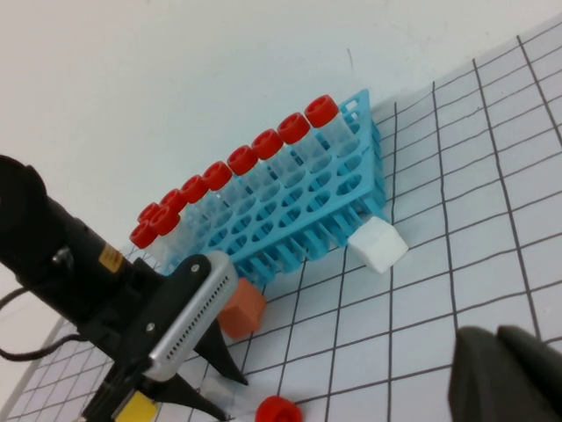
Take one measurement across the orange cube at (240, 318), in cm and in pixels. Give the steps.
Physical size ~ 4.8 cm
Endpoints: (229, 337), (257, 289)
Size in pixels = sqrt((257 - 229)**2 + (337 - 289)**2) = 56 px
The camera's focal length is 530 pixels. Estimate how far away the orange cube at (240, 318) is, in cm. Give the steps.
Distance from the camera = focal length * physical size / size in pixels = 530 * 4.8 / 56 = 45.4 cm
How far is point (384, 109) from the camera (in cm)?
58.9
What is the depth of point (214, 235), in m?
0.53
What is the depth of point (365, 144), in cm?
46.3
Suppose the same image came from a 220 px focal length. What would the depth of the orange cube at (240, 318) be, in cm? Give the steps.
Distance from the camera = focal length * physical size / size in pixels = 220 * 4.8 / 56 = 18.9 cm
